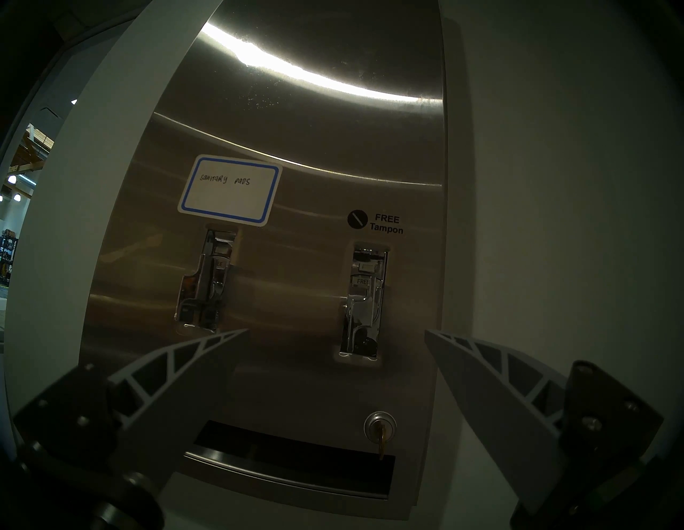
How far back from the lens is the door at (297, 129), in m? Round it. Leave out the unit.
0.23
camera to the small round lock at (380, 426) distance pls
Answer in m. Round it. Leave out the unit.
0.17
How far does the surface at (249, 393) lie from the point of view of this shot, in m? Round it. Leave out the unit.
0.18
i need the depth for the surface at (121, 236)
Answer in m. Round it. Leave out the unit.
0.21
